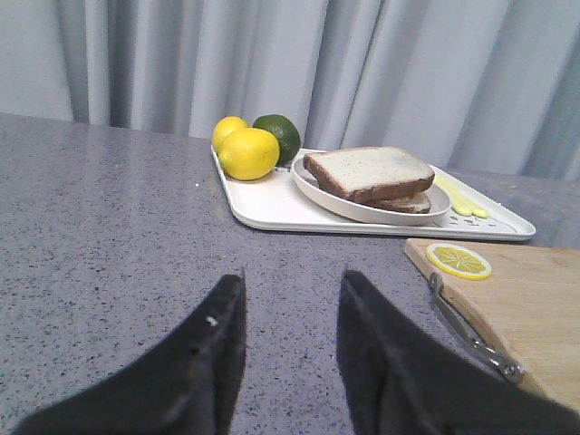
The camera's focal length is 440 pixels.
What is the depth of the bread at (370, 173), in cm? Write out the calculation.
Actual span ~ 14.4 cm
Edge pixels: (317, 180), (430, 167)
Span in the image = sqrt((430 - 317)**2 + (180 - 167)**2) = 114 px
Depth = focal length * actual span / span in the image = 440 * 14.4 / 114 = 55.6 cm
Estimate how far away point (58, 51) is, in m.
0.611
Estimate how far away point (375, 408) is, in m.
0.084
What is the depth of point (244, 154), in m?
0.520
